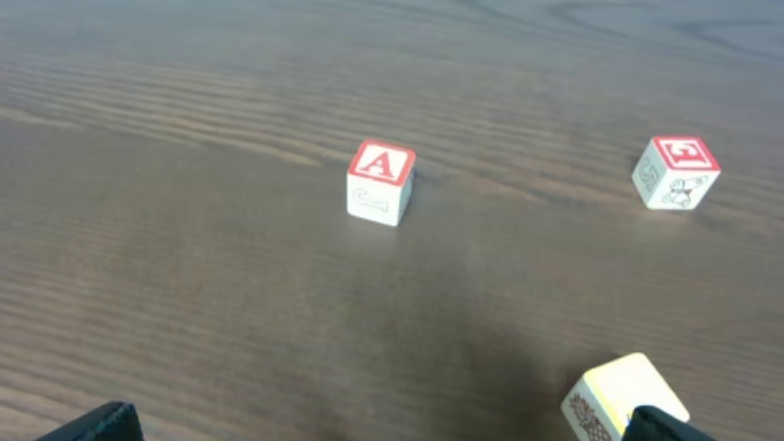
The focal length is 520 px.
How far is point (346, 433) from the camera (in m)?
0.215
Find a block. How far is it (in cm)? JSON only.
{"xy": [622, 385], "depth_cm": 19.9}
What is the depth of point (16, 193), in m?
0.294
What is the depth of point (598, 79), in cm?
39.3
